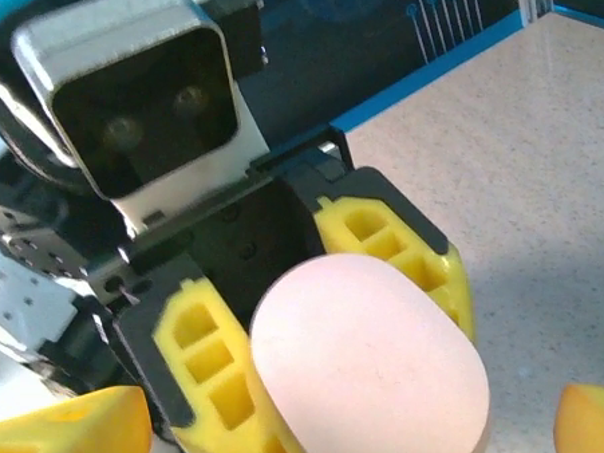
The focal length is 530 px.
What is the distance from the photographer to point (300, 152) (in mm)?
181

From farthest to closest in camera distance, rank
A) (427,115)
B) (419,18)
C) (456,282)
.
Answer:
(419,18), (427,115), (456,282)

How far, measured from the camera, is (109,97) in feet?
0.382

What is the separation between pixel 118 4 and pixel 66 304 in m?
0.403

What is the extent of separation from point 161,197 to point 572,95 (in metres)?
0.627

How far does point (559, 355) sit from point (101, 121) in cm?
41.9

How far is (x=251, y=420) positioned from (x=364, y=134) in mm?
675

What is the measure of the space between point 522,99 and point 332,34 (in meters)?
0.289

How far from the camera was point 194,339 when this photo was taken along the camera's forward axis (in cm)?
14.1

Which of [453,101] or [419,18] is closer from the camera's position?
[453,101]

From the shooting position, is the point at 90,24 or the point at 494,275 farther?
the point at 494,275

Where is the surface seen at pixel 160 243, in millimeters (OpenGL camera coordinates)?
(-41, -5, -157)

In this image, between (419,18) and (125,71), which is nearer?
(125,71)

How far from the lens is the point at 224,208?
0.531 feet

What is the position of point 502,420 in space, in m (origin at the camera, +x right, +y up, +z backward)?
(0.160, -0.154, -0.406)

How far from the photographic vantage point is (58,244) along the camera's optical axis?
25.9 cm

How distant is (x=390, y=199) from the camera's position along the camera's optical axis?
15.2 centimetres

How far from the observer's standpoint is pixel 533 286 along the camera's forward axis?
0.476 m

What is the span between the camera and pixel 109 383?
48.9 cm

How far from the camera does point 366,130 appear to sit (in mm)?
768

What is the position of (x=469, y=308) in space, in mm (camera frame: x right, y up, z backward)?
(42, -21, -129)

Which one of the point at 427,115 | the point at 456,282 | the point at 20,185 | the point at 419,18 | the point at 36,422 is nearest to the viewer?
the point at 36,422

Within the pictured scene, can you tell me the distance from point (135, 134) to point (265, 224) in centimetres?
5.6
